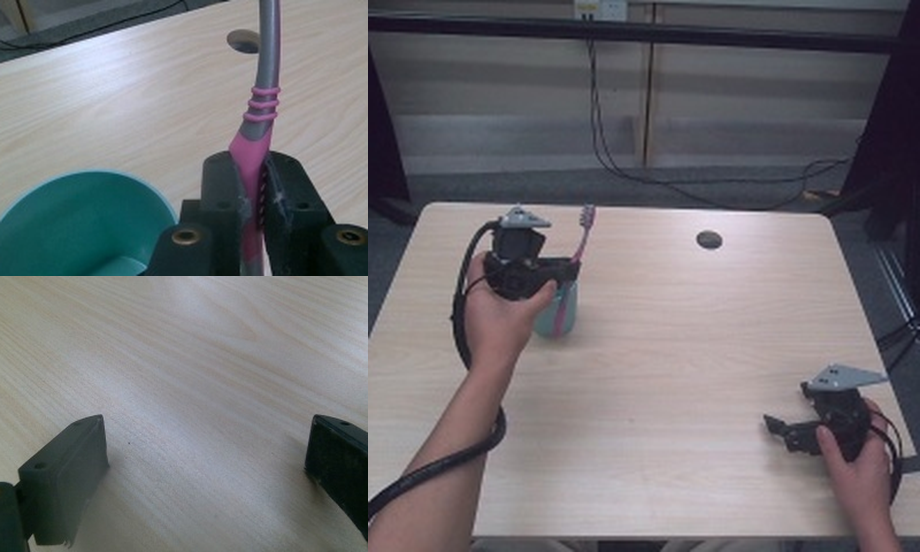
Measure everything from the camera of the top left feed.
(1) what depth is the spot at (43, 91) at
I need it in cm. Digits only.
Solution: 36.0
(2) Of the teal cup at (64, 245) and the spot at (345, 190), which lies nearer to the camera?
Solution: teal cup at (64, 245)
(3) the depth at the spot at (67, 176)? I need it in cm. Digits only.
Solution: 17.9
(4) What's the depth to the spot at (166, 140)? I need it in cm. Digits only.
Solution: 33.0
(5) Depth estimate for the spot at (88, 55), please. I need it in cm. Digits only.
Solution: 40.0
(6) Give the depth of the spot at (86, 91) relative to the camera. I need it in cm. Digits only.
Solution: 36.3
